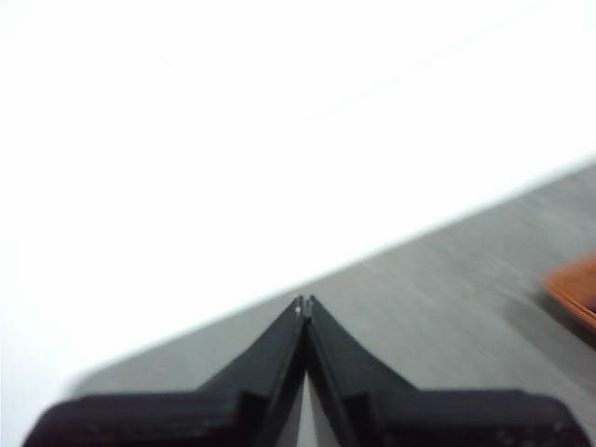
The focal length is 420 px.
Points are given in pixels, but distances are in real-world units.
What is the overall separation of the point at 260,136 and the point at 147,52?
8.80 inches

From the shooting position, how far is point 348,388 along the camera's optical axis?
0.258 ft

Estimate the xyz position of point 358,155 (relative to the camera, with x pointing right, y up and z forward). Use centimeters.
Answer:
(10.7, 13.8, 83.9)

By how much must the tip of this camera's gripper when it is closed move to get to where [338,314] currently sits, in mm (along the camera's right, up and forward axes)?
(62, -140, 652)

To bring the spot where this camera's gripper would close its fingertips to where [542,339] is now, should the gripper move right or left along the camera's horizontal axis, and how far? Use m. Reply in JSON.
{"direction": "right", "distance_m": 0.339}

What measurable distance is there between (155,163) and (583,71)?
92.1cm

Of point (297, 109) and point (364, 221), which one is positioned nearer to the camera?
point (297, 109)

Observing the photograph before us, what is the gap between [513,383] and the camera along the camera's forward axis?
560 mm

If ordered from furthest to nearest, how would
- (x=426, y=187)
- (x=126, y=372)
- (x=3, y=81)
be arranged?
(x=426, y=187), (x=126, y=372), (x=3, y=81)

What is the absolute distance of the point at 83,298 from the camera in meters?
0.784

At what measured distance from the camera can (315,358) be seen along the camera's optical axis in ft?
0.326

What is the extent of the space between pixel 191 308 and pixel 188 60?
1.537 feet

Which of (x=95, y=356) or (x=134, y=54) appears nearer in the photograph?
(x=134, y=54)

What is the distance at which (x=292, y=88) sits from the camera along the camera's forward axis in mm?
756

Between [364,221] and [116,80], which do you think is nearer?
[116,80]

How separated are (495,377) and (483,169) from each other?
51.4 centimetres

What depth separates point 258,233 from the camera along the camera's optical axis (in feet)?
2.746

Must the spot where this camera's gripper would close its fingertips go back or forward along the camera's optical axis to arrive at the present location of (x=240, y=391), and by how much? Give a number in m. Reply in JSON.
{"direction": "back", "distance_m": 0.074}

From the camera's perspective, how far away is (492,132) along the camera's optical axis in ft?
2.999

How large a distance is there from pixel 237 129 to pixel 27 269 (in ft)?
1.443

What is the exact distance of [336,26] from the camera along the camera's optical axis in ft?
2.428

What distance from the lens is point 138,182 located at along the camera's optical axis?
74.1 centimetres

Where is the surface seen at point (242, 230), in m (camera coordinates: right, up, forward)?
(-0.122, -0.012, 0.825)

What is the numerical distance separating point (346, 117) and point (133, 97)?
1.233 feet

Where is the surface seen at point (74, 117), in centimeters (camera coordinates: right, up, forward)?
(-36.9, 17.0, 68.0)

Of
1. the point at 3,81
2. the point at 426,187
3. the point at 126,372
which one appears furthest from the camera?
the point at 426,187

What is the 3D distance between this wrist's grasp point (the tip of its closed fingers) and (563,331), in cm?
61.3
